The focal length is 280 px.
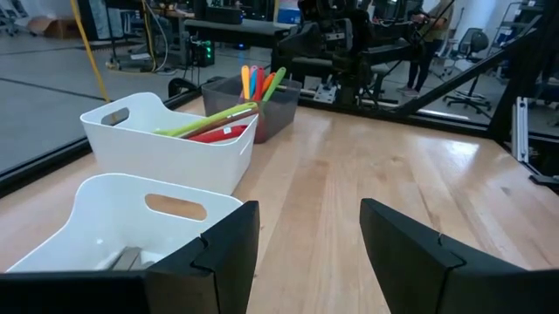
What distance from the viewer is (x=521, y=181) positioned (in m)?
0.481

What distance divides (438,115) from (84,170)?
763 millimetres

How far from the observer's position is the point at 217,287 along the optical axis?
61mm

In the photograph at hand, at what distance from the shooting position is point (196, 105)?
655 millimetres

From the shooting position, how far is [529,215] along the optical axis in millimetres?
392

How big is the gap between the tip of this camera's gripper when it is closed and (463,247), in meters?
0.054

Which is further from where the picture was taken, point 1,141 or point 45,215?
point 1,141

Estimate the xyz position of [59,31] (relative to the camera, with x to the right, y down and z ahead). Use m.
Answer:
(-3.785, -2.191, 4.774)

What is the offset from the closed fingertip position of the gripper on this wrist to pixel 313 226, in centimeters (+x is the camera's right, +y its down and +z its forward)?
(2.6, 5.8, 21.7)

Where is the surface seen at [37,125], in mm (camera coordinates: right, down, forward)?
(-2010, -287, 2299)

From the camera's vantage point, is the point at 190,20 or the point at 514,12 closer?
the point at 190,20

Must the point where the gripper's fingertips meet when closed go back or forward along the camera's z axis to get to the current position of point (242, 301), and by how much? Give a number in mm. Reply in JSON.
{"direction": "back", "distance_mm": 28}

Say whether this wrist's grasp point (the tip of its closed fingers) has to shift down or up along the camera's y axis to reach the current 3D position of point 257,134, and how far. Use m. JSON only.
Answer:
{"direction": "up", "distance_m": 0.064}

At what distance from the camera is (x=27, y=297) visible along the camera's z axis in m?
0.037

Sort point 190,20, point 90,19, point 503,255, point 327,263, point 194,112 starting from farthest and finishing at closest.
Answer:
1. point 90,19
2. point 190,20
3. point 194,112
4. point 503,255
5. point 327,263

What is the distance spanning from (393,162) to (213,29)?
0.882 metres

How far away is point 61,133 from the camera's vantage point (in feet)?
7.274

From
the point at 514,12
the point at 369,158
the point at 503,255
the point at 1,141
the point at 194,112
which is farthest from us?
the point at 514,12

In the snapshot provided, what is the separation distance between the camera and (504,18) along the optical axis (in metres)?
3.948

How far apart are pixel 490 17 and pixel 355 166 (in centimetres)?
495.3

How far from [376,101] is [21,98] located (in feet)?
11.539

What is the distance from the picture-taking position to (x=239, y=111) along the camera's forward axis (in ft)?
1.401

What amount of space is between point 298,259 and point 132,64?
4683 millimetres

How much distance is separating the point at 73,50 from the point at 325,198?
592.0cm

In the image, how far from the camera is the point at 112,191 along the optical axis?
0.785 feet

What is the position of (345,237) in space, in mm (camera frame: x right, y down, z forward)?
(71, 87, 316)
